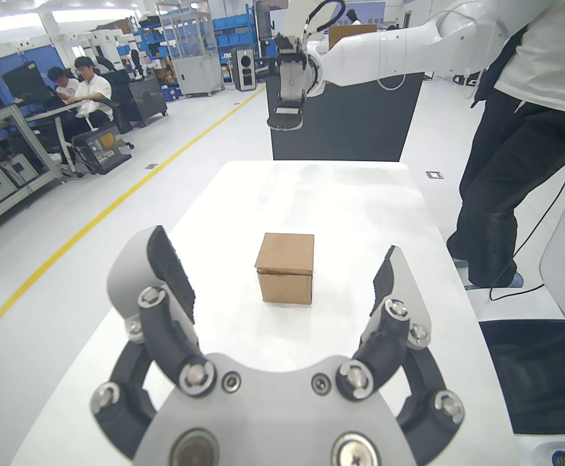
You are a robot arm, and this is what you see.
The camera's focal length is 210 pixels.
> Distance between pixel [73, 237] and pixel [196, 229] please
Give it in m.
1.819
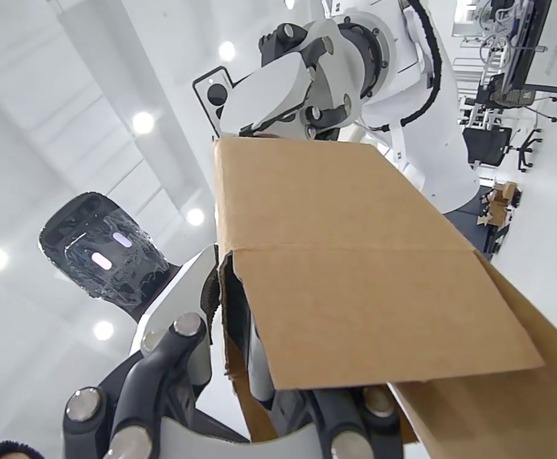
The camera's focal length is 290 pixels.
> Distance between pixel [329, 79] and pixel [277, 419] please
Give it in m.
0.207
